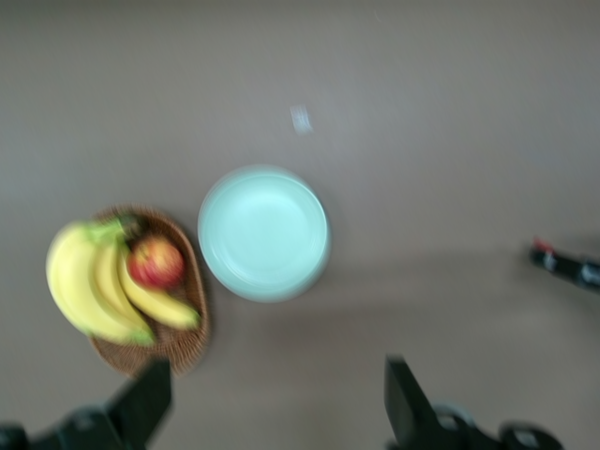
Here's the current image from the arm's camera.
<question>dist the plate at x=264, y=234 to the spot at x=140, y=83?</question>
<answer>It comes to 0.305 metres.</answer>
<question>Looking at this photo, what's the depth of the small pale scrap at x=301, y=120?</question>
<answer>It's roughly 0.554 metres from the lens.</answer>
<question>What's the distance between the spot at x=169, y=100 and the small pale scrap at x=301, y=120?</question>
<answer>Around 0.209 metres, point to point.</answer>
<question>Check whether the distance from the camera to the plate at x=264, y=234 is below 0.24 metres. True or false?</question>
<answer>false</answer>
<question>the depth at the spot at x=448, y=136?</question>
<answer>0.543 metres.</answer>
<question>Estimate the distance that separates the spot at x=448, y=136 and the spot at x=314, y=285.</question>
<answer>Approximately 0.306 metres.</answer>
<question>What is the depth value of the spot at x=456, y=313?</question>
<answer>Approximately 0.571 metres.</answer>
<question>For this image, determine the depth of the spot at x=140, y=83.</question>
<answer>0.562 metres.</answer>
